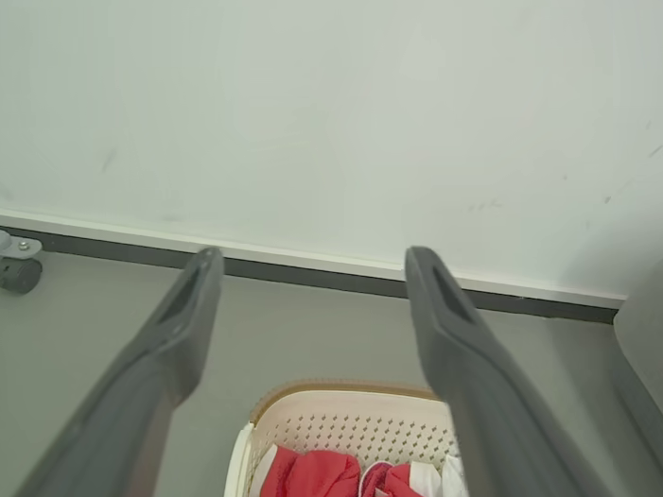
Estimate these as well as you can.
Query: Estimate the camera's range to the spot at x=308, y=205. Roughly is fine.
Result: 0.72 meters.
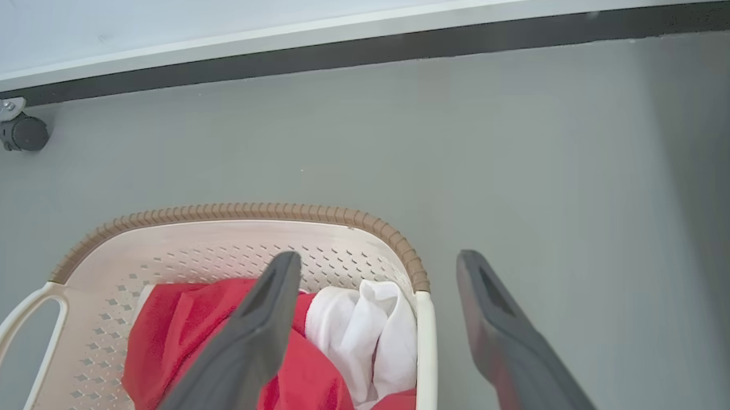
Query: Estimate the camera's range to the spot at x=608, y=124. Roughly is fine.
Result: 0.40 meters.
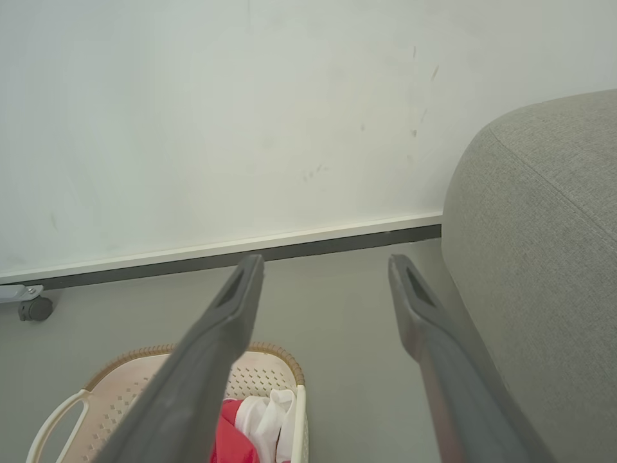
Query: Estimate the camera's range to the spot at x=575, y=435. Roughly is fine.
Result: 0.21 meters.
